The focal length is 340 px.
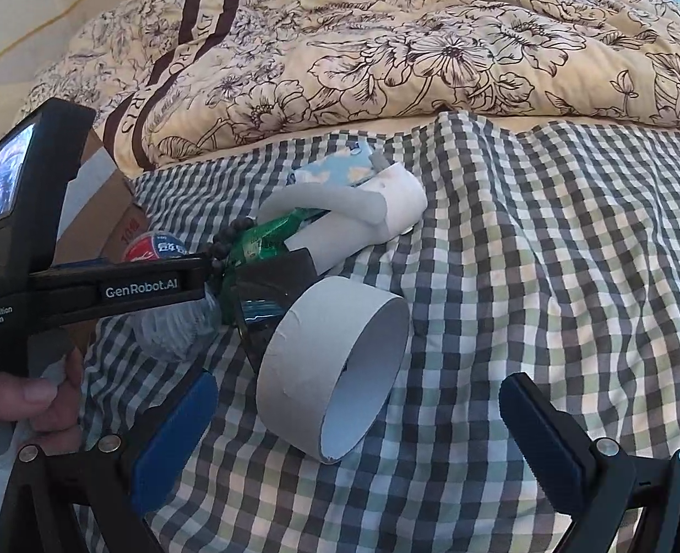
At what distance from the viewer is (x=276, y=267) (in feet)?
0.56

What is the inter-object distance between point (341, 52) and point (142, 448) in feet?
1.32

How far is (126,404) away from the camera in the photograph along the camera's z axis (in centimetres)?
19.0

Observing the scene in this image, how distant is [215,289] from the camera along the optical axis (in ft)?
0.74

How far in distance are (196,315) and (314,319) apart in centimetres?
12.1

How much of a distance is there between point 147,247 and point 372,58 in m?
0.29

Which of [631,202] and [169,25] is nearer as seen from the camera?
[631,202]

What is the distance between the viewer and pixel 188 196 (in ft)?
1.17

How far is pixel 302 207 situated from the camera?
0.790ft

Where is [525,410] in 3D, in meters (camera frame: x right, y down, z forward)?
(0.054, 0.040, 0.084)

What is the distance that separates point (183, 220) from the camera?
32.1 centimetres

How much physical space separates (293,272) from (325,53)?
1.009ft

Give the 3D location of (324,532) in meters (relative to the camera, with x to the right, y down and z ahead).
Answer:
(-0.010, 0.125, 0.132)

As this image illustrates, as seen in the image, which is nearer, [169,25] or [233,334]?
[233,334]

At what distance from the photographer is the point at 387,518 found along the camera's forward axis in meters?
0.13

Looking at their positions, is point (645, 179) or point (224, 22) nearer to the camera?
point (645, 179)

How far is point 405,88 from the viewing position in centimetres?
30.2

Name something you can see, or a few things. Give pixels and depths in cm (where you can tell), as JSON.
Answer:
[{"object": "white tape ring", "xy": [300, 362]}, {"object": "white tube", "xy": [363, 213], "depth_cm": 20.4}, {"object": "dark box", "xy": [267, 301], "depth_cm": 16.4}]
